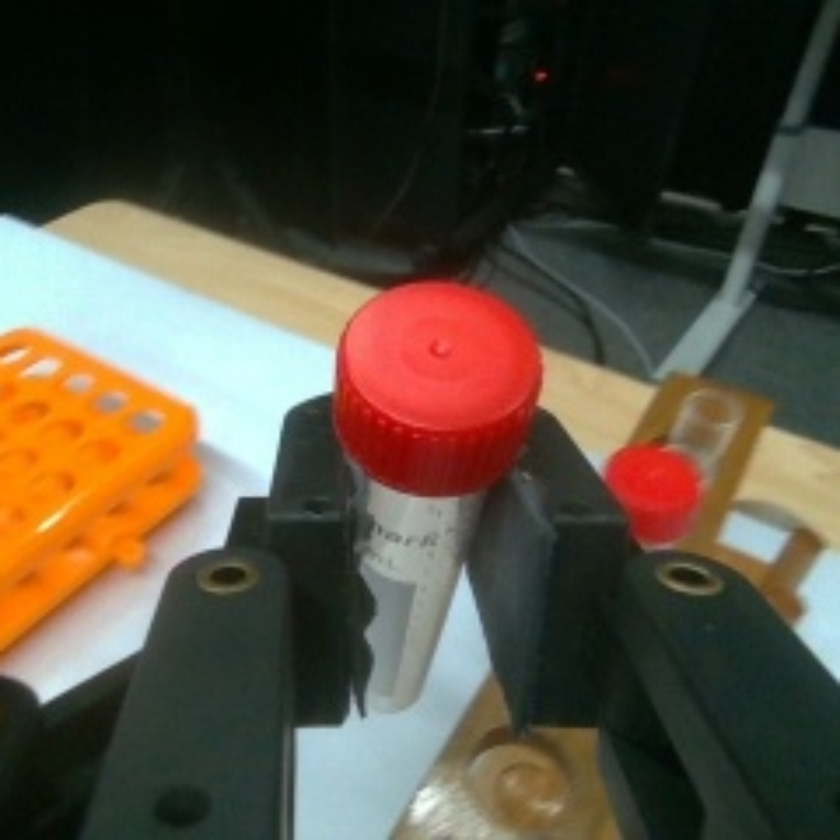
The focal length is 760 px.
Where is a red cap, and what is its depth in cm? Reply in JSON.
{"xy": [439, 355], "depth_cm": 6.5}
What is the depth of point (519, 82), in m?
1.863
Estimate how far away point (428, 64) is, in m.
1.402
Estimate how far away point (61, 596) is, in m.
0.284
